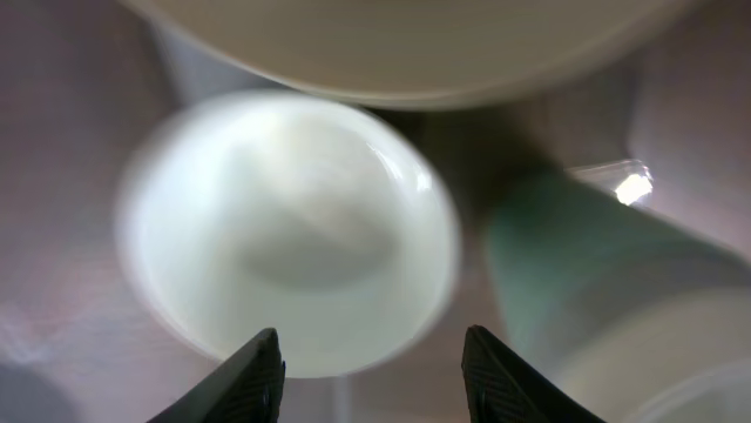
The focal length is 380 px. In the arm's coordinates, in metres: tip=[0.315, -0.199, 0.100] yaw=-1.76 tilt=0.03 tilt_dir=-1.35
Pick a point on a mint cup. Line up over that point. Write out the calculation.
Mint cup: at (587, 282)
Going straight down, the gripper lands at: (370, 186)
Error right in the image ≈ 0.059 m
Error up in the image ≈ 0.010 m (measured parallel to the ground, though from here the point appears below the landing spot)
Image right, in the arm's axes = (cos(yaw), sin(yaw)) = (cos(-1.76), sin(-1.76)) = (-0.188, -0.982)
Image up, in the arm's axes = (-sin(yaw), cos(yaw)) = (0.982, -0.188)
Move = error right · image right + error up · image up = 0.059 · (-0.188, -0.982) + 0.010 · (0.982, -0.188) = (-0.001, -0.060) m
Target = tip + move = (0.315, -0.199) + (-0.001, -0.060) = (0.314, -0.259) m
Length of the move = √((-0.001)² + (-0.060)²) = 0.060 m
Lined up before the move (within 0.02 m)? 0.060 ≥ 0.02, so no
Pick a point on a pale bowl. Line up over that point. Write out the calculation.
Pale bowl: at (289, 229)
Going straight down, the gripper lands at: (370, 186)
Error right in the image ≈ -0.043 m
Error up in the image ≈ -0.025 m
Image right, in the arm's axes = (cos(yaw), sin(yaw)) = (cos(-1.76), sin(-1.76)) = (-0.188, -0.982)
Image up, in the arm's axes = (-sin(yaw), cos(yaw)) = (0.982, -0.188)
Move = error right · image right + error up · image up = -0.043 · (-0.188, -0.982) + (-0.025) · (0.982, -0.188) = (-0.016, 0.047) m
Target = tip + move = (0.315, -0.199) + (-0.016, 0.047) = (0.299, -0.152) m
Length of the move = √((-0.016)² + 0.047²) = 0.050 m
Lined up before the move (within 0.02 m)? 0.050 ≥ 0.02, so no
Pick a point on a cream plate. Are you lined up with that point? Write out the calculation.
Cream plate: at (411, 41)
Going straight down, the gripper lands at: (370, 186)
Error right in the image ≈ 0.018 m
Error up in the image ≈ 0.068 m
Image right, in the arm's axes = (cos(yaw), sin(yaw)) = (cos(-1.76), sin(-1.76)) = (-0.188, -0.982)
Image up, in the arm's axes = (-sin(yaw), cos(yaw)) = (0.982, -0.188)
Move = error right · image right + error up · image up = 0.018 · (-0.188, -0.982) + 0.068 · (0.982, -0.188) = (0.063, -0.030) m
Target = tip + move = (0.315, -0.199) + (0.063, -0.030) = (0.378, -0.229) m
Length of the move = √(0.063² + (-0.030)²) = 0.070 m
Lined up (within 0.02 m)? 0.070 ≥ 0.02, so no
